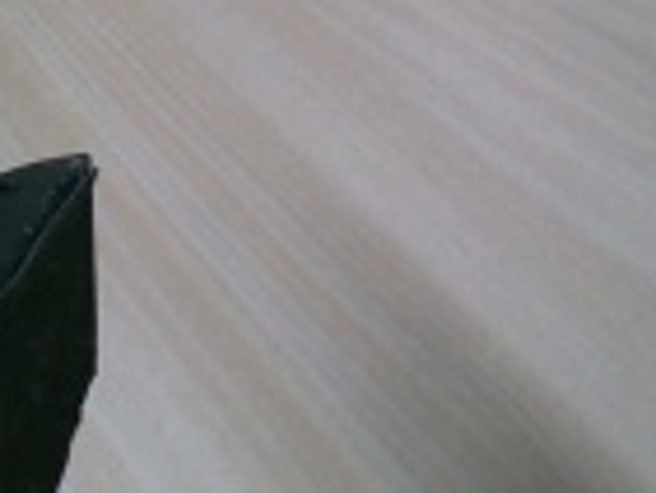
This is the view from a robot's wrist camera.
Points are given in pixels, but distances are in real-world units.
Query: I'm wondering how far the spot at (x=397, y=141) is from the spot at (x=360, y=332).
Result: About 1.4 in.
Query: need distance the spot at (x=504, y=486) to the spot at (x=532, y=341)
Result: About 0.9 in.
Query: Checking: how far is the spot at (x=253, y=58) from the spot at (x=490, y=53)?
Result: About 1.9 in.
Query: Please tell me the depth of the spot at (x=360, y=332) as seen from the camera.
Result: About 6.6 in.
Query: What's the z-distance of the spot at (x=253, y=58) from the camera?
Result: About 7.8 in.
Query: Estimate depth: the spot at (x=532, y=341).
Result: About 6.3 in.
Query: What is the depth value of the spot at (x=332, y=90)?
Result: About 7.5 in.
Query: Say the depth of the spot at (x=490, y=53).
Result: About 7.3 in.
